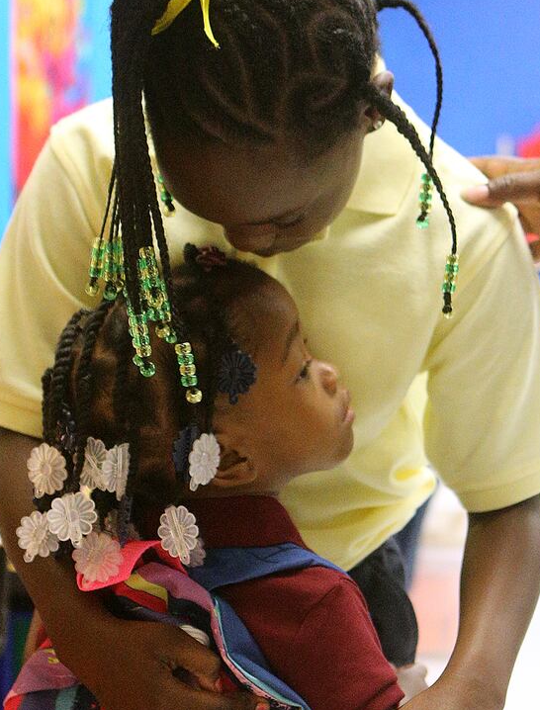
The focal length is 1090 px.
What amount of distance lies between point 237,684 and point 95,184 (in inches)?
18.8

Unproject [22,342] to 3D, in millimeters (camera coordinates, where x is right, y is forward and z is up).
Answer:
(-236, 1035, 12)

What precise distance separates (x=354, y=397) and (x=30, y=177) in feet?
1.27

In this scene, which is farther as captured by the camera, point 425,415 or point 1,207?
point 1,207

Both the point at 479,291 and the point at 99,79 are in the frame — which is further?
the point at 99,79

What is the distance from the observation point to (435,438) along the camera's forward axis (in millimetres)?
1126

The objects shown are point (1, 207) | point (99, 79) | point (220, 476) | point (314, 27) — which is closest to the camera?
point (314, 27)

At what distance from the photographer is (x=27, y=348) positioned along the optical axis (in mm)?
1034

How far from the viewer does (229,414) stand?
1008 mm

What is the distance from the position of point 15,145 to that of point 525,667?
240 centimetres

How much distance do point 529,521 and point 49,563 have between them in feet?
1.56

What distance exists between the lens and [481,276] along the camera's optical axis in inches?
41.3

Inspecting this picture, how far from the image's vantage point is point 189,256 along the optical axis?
1.02 m

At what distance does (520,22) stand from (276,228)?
586 cm

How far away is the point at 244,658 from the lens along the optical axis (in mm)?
919

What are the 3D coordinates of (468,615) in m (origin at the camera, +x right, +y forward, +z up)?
(0.19, 1.02, -0.25)

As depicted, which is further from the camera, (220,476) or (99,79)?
(99,79)

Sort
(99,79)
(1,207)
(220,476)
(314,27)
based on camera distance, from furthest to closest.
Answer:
(99,79) → (1,207) → (220,476) → (314,27)

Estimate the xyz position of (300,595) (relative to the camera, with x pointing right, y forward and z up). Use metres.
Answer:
(0.03, 0.93, -0.21)

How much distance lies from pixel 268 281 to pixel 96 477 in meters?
0.24

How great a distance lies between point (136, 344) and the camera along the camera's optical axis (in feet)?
2.85

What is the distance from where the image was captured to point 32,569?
983mm

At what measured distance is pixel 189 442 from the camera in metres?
0.95
